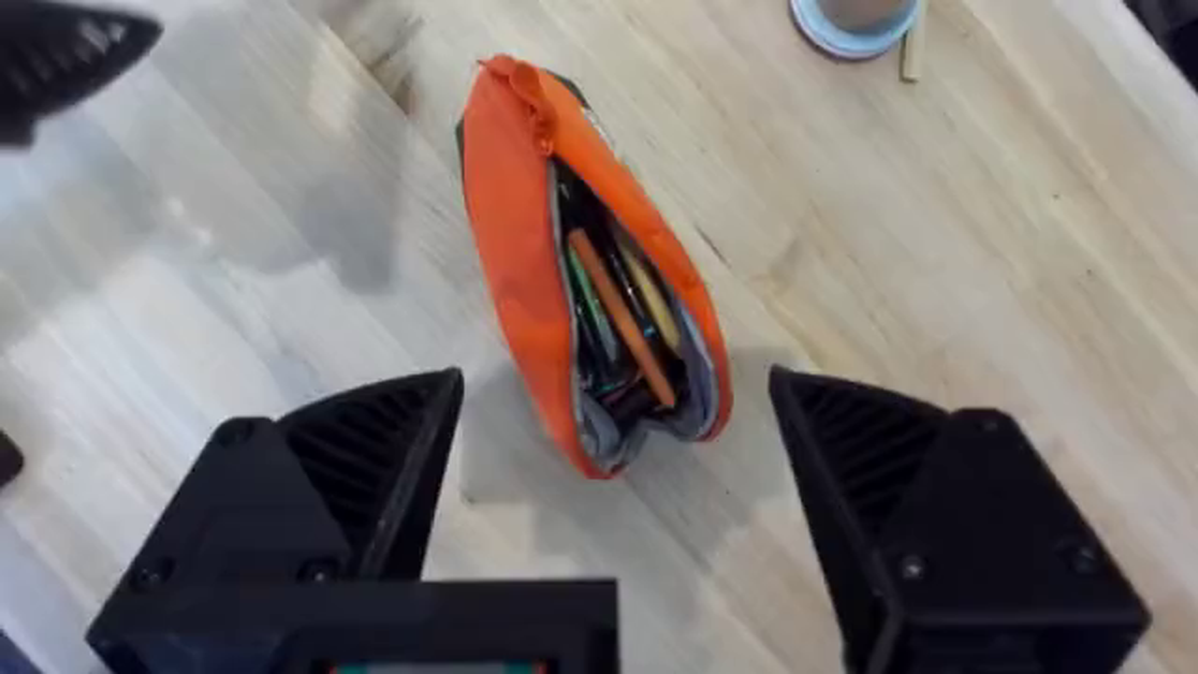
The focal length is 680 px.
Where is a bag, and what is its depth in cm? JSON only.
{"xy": [534, 281], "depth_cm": 33.2}
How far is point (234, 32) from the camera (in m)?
0.398
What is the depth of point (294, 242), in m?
0.399
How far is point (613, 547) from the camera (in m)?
0.411
